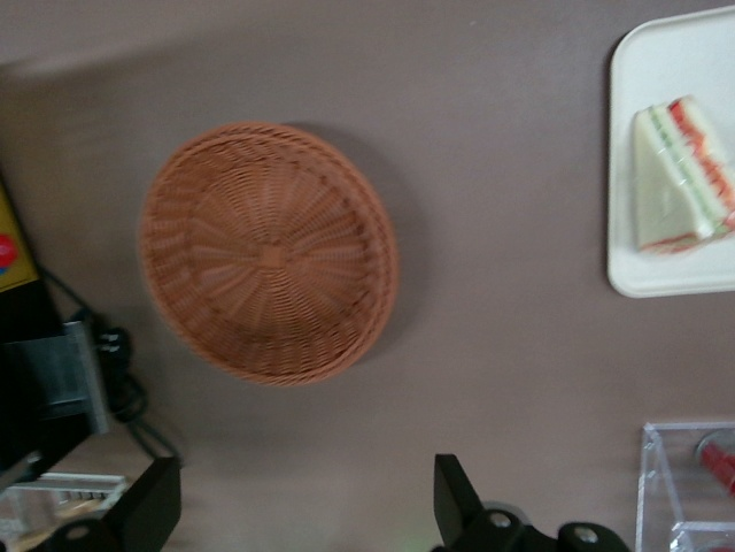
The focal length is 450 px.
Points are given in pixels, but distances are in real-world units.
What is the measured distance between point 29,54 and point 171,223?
254 millimetres

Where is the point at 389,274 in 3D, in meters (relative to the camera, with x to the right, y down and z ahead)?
(0.019, -0.008, 0.460)

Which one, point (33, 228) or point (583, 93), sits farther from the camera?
point (33, 228)

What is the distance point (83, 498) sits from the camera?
2.239 feet

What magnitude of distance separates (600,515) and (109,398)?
2.182 ft

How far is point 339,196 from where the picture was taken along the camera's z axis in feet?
1.60

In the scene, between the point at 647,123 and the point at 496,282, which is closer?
the point at 647,123

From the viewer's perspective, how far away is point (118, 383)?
0.60m

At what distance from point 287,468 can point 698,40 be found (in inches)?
26.78

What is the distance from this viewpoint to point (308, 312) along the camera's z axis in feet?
1.78

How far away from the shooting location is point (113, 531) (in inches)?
4.02

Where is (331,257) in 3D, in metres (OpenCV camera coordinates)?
(-0.046, -0.029, 0.512)

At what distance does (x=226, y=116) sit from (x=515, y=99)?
1.015ft

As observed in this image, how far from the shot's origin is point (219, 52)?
18.71 inches

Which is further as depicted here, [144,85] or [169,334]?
[169,334]

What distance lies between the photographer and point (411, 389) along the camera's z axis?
56.2 cm

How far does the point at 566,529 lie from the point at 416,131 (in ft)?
1.39

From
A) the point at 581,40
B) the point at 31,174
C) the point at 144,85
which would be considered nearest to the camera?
the point at 581,40

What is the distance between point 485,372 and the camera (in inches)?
21.26

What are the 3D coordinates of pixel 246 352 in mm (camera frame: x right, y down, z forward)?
(-154, 87, 551)

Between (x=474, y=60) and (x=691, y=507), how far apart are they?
23.27 inches

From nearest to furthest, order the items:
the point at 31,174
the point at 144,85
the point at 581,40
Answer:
the point at 581,40
the point at 144,85
the point at 31,174

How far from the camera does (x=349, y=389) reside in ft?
1.89
